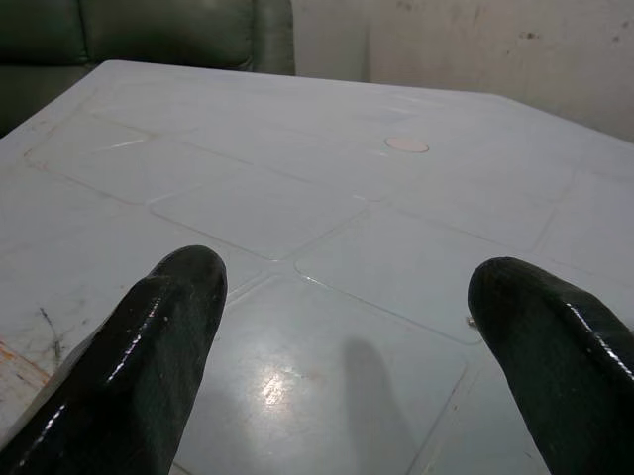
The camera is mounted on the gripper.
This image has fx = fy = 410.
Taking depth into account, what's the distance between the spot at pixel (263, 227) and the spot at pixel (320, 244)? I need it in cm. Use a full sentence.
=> From the spot at pixel (263, 227) to the spot at pixel (320, 244) it is 4.0 cm.
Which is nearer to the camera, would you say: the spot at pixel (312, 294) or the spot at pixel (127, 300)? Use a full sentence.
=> Of the spot at pixel (312, 294) and the spot at pixel (127, 300), nearest the camera position is the spot at pixel (127, 300).
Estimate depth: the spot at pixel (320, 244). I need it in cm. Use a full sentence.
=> The camera is separated from the spot at pixel (320, 244) by 24.8 cm.
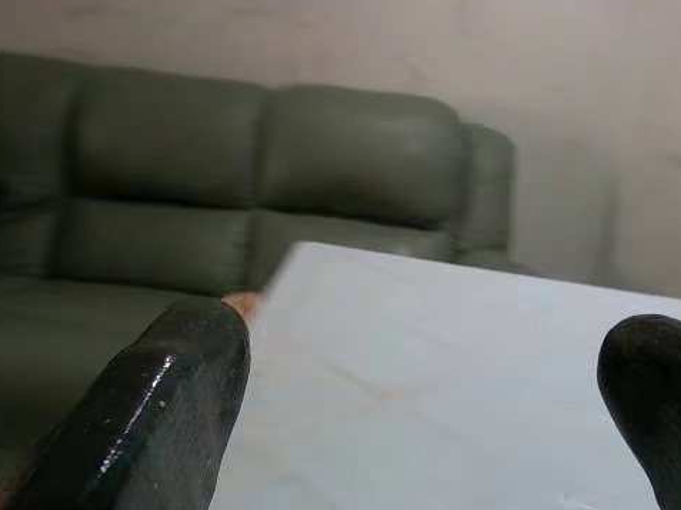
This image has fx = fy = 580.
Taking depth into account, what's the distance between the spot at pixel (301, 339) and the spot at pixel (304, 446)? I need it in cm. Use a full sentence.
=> From the spot at pixel (301, 339) to the spot at pixel (304, 446) it is 15.3 cm.
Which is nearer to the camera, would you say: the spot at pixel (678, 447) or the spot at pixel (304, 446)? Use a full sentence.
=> Of the spot at pixel (678, 447) and the spot at pixel (304, 446), nearest the camera position is the spot at pixel (678, 447).
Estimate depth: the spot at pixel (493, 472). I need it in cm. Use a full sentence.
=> The camera is separated from the spot at pixel (493, 472) by 34.2 cm.
